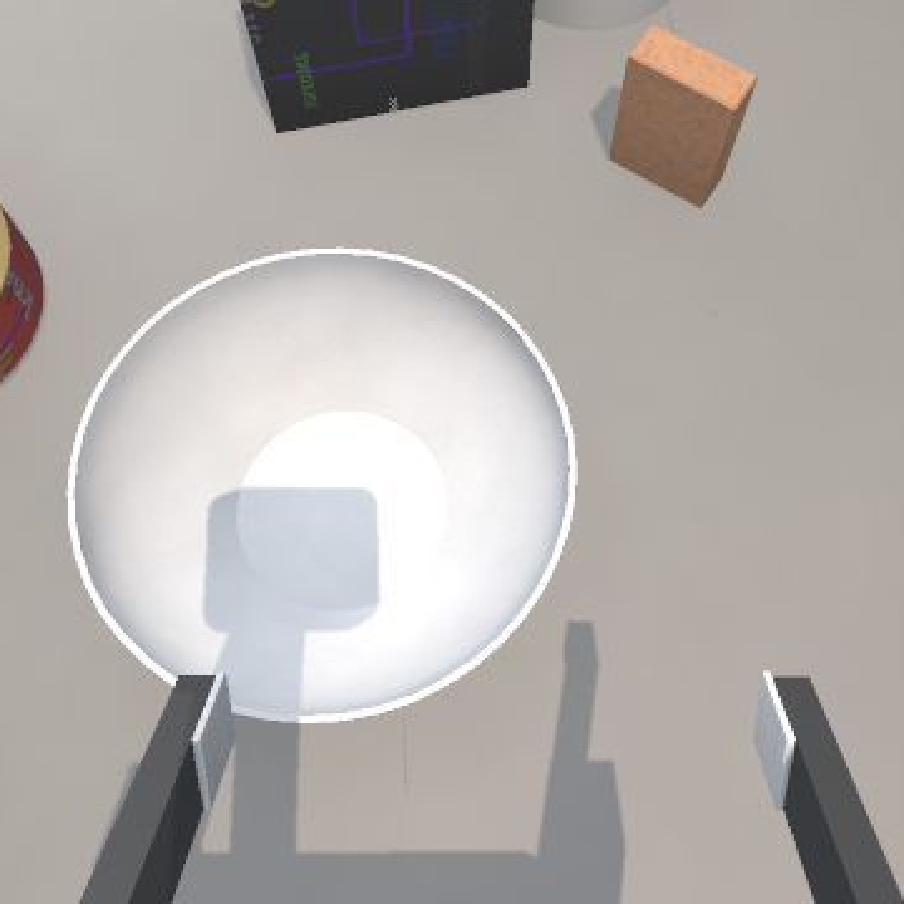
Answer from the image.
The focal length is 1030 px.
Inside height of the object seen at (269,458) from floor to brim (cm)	3.8
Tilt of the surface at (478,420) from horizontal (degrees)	37
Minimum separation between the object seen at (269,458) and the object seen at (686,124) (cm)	9.0
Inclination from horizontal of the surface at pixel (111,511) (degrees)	56
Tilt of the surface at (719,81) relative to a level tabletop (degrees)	1
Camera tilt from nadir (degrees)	21
